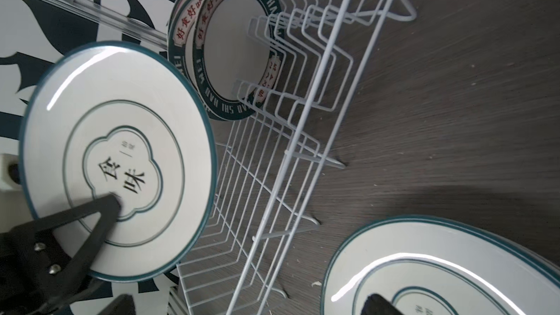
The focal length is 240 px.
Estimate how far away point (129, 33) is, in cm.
71.7
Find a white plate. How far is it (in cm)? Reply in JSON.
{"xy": [115, 131], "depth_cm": 19.3}
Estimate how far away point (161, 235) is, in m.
0.196
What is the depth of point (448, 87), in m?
0.200
